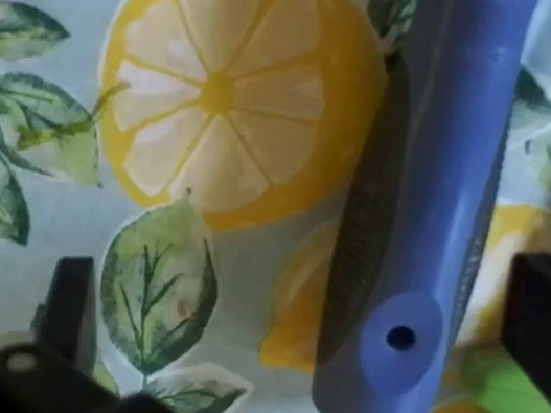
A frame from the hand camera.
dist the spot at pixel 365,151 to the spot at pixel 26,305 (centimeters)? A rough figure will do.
11
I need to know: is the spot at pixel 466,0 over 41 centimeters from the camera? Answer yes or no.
no
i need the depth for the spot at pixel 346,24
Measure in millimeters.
200
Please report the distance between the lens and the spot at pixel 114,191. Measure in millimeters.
208
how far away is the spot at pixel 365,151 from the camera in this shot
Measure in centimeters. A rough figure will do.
19
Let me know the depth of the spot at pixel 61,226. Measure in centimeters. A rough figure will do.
21
